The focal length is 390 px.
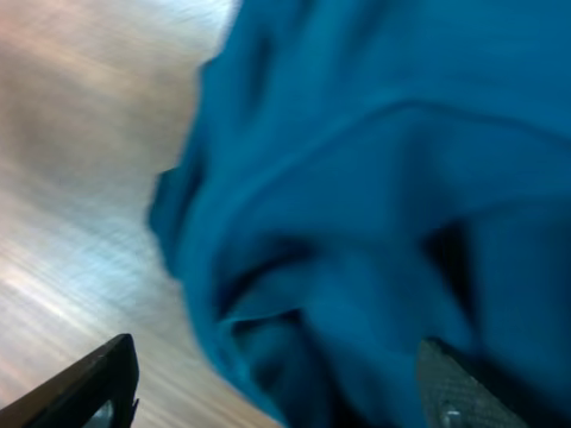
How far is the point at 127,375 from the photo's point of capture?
9.0 centimetres

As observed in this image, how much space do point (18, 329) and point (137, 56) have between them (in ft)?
0.672

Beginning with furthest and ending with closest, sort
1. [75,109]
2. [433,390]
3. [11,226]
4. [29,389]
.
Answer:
[29,389], [11,226], [75,109], [433,390]

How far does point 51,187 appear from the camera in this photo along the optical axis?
0.235 meters

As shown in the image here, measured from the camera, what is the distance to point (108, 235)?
229mm

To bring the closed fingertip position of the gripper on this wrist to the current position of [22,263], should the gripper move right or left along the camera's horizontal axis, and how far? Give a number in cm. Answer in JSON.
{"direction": "left", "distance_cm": 17.4}

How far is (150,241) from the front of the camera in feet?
0.725

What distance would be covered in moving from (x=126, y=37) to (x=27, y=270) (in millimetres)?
164

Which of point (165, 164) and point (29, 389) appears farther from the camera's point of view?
point (29, 389)

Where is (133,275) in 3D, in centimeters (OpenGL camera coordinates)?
(-9.0, -3.6, -22.9)

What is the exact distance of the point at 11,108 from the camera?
0.767 feet

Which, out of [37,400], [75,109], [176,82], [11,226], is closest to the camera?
[37,400]

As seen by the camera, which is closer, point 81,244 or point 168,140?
point 168,140

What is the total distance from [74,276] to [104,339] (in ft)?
0.145

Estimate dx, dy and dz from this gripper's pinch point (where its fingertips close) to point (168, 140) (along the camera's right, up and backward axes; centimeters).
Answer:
(-6.2, 7.4, -11.2)

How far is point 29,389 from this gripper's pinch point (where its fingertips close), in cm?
26.9

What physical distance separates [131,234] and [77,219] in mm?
39

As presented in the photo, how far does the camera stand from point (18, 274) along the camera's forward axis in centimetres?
25.5

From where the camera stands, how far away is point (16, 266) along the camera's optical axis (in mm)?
255

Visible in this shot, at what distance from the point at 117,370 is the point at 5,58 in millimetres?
235

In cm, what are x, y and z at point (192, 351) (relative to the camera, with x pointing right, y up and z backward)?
(-5.5, -8.1, -22.6)

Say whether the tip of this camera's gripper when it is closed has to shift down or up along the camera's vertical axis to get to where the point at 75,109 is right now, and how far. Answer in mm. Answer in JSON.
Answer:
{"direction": "up", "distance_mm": 95}

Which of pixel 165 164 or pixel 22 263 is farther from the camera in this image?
pixel 22 263

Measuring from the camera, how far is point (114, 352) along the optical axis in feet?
0.267

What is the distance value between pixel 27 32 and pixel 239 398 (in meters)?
0.246

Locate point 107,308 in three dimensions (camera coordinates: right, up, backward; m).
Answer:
(-0.110, -0.059, -0.238)

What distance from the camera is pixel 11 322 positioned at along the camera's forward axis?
0.265m
